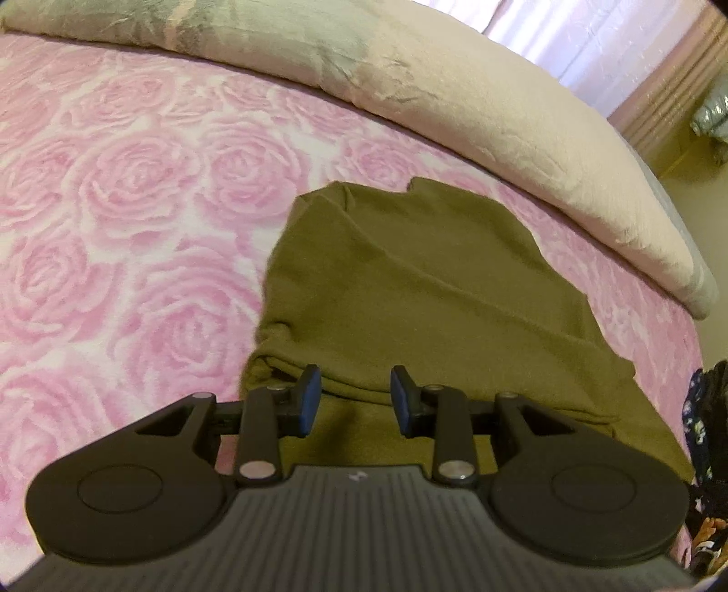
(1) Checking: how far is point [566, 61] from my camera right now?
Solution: It's about 101.5 cm away.
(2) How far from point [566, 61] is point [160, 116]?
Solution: Close to 156.7 cm.
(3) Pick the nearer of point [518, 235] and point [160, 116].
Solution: The closer one is point [160, 116].
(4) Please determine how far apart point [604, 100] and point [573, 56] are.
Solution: Roughly 27.1 cm.
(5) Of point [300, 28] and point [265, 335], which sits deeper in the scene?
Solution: Point [300, 28], by depth.
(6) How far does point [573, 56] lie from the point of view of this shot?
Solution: Roughly 97.8 cm.
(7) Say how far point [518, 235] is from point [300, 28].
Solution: It's about 36.2 cm.
